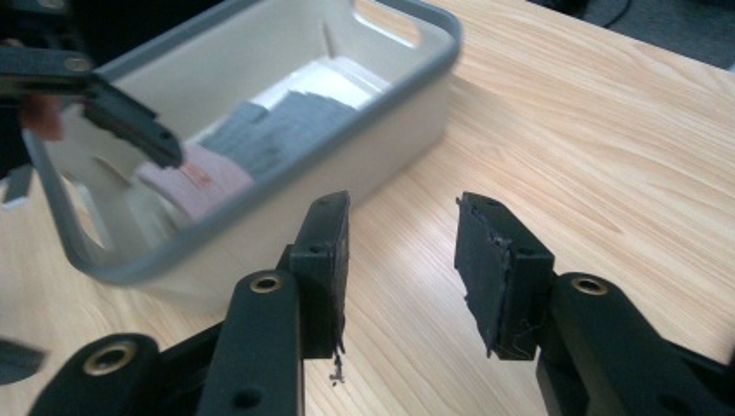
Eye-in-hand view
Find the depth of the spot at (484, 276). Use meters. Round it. 0.08 meters.
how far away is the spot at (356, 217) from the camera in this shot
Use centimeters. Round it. 28 centimeters.
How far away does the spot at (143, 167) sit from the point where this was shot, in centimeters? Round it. 26 centimeters.
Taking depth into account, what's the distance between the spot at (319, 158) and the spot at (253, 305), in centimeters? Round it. 15 centimeters.
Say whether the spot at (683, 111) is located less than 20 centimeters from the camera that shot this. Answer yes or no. No.
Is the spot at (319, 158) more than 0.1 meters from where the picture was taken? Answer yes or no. Yes.
